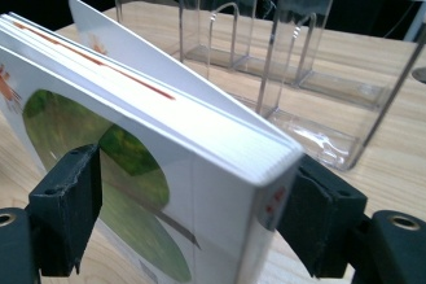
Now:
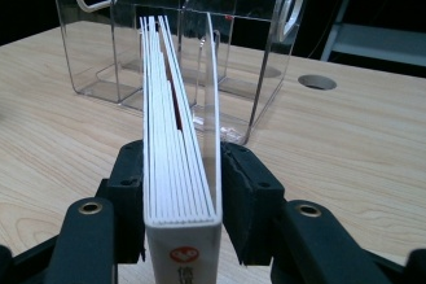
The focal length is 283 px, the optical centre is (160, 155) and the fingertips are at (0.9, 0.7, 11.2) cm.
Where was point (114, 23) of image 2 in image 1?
[183, 6]
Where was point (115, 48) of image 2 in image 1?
[181, 34]
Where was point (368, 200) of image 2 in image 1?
out of view
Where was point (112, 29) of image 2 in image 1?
[179, 12]
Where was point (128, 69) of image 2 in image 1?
[191, 60]
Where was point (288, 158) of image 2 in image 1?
[414, 194]
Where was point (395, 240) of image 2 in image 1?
out of view
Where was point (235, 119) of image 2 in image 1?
[327, 130]
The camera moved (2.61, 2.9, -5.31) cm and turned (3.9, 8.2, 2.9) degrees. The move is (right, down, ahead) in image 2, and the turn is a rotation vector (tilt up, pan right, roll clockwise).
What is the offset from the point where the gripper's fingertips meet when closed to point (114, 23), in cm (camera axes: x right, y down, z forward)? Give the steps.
Same point in image 1: (183, 6)
Lens distortion: small
With the camera's turn undone = (183, 6) rotated by (-3.9, -8.2, -2.9) degrees = (135, 30)
Disparity in x = 135 - 114 = 21 px
Pixels from centre = 135 - 160 = -25 px
Depth = (focal length · move right - pixels from centre · move ahead) / disparity = (283 · 2.61 - (-25) · (-5.31)) / 21 = (738.63 - 132.75) / 21 = 605.88 / 21 = 28.9 cm
Right of the camera = (x - centre x) · depth / focal length = (114 - 160) · 28.9 / 283 = -4.7 cm
Down from the camera = (y - centre y) · depth / focal length = (23 - 155) · 28.9 / 283 = -13.5 cm
Offset = (right, down, depth) - fingertips = (-4.7, -13.5, 28.9) - (0.9, 0.7, 11.2) = (-5.6, -14.2, 17.7) cm
Between the fingers? no
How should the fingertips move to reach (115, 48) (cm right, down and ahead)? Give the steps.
Same point in image 1: (181, 34)
Lens distortion: small
With the camera's turn undone = (181, 34) rotated by (-3.9, -8.2, -2.9) degrees = (135, 56)
Disparity in x = 135 - 115 = 20 px
Pixels from centre = 135 - 160 = -25 px
Depth = (focal length · move right - pixels from centre · move ahead) / disparity = (283 · 2.61 - (-25) · (-5.31)) / 20 = (738.63 - 132.75) / 20 = 605.88 / 20 = 30.3 cm
Right of the camera = (x - centre x) · depth / focal length = (115 - 160) · 30.3 / 283 = -4.8 cm
Down from the camera = (y - centre y) · depth / focal length = (48 - 155) · 30.3 / 283 = -11.5 cm
Offset = (right, down, depth) - fingertips = (-4.8, -11.5, 30.3) - (0.9, 0.7, 11.2) = (-5.7, -12.2, 19.1) cm
Between the fingers? no
